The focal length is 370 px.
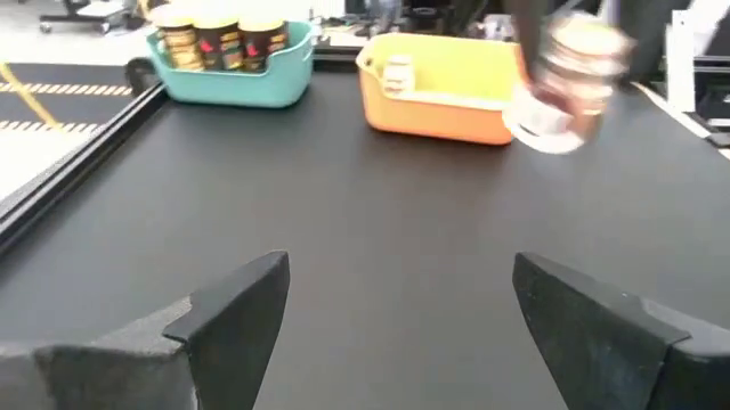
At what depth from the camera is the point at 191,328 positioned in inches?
2.45

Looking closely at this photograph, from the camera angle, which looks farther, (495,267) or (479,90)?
(479,90)

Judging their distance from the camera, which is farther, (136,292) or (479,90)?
(479,90)

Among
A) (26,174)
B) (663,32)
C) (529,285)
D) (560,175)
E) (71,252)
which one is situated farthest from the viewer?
(26,174)

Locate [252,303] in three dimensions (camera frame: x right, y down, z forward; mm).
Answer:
(-25, 21, 81)

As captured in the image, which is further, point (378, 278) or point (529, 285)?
point (378, 278)

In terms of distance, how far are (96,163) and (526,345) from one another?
1.436ft

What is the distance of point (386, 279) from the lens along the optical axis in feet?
0.941

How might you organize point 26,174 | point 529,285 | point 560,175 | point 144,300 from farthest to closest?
point 26,174 > point 560,175 > point 144,300 > point 529,285

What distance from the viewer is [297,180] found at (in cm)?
38.1

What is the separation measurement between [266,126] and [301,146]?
0.222ft

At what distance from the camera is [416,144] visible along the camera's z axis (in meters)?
0.439

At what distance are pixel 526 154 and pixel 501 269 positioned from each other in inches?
7.42

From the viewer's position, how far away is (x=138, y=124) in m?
0.453

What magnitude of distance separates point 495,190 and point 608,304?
31.5cm

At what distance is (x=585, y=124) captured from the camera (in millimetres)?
182

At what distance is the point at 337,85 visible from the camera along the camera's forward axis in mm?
563

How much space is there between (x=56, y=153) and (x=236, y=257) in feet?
7.287

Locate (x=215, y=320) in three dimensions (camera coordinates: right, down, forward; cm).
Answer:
(-2.8, 2.0, 6.7)

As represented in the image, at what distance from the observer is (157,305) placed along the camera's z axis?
10.40 inches

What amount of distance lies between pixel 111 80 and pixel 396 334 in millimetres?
3121

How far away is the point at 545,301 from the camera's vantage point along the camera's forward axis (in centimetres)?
9.1

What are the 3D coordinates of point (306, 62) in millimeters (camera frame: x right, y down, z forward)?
(-84, -200, 502)
